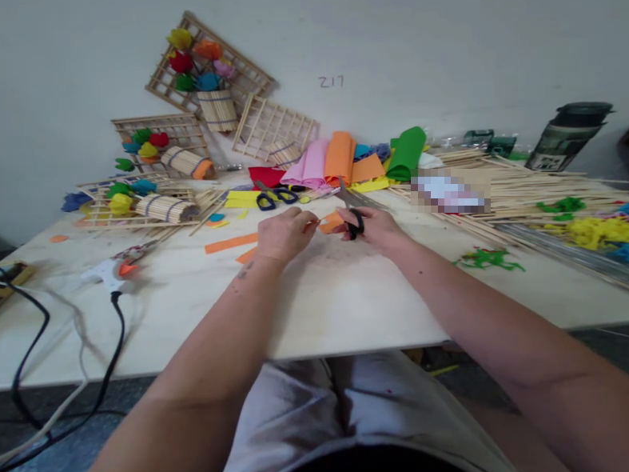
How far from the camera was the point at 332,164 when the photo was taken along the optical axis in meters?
0.598

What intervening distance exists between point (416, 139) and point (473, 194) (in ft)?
0.936

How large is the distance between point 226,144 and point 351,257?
584 millimetres

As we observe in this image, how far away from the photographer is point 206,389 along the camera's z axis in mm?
210

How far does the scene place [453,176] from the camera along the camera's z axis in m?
0.503

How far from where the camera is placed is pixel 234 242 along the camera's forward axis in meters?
0.459

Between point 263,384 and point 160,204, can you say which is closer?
point 263,384

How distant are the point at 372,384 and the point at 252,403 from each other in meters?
0.185

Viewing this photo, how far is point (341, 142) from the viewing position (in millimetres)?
659

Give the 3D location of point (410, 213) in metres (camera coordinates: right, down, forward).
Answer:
(0.181, -0.057, 0.482)

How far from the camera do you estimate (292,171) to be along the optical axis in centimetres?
60.9

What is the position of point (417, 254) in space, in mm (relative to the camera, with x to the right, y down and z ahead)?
(125, 29, 310)

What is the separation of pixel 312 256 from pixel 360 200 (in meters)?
0.224

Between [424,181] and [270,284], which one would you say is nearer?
[270,284]

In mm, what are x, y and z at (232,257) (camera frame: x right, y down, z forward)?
(-141, 47, 425)

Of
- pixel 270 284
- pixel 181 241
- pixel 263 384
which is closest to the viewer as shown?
pixel 270 284

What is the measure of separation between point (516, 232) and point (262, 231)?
15.61 inches

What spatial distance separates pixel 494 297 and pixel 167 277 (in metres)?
0.433

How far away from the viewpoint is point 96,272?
0.382 meters

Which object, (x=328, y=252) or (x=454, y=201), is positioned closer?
(x=328, y=252)

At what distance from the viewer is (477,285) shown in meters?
0.272

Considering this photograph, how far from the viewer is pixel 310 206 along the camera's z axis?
543 millimetres

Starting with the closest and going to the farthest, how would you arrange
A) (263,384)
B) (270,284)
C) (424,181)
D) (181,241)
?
1. (270,284)
2. (263,384)
3. (181,241)
4. (424,181)
